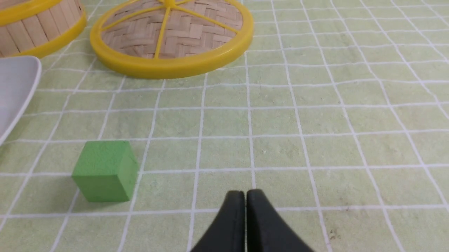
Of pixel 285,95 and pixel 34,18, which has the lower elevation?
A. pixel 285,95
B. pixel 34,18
A
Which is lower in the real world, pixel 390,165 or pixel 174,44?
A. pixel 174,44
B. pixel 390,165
B
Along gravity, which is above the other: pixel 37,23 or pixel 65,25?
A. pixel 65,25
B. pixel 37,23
B
